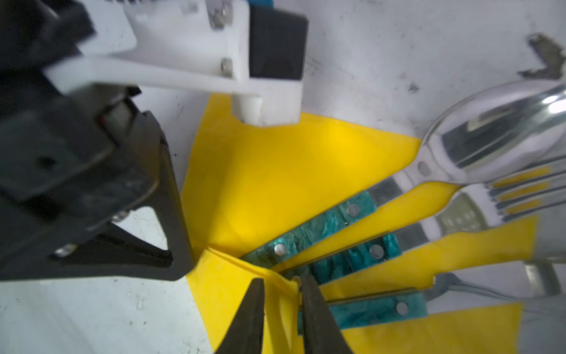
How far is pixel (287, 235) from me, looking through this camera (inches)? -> 4.9 in from the camera.
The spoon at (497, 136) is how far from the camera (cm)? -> That's 9.9 cm.
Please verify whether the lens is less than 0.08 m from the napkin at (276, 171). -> No.
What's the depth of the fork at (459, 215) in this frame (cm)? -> I'd estimate 11.2 cm.
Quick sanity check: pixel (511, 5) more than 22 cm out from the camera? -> No.
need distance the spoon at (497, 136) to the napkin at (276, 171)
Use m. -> Just about 0.112 m.
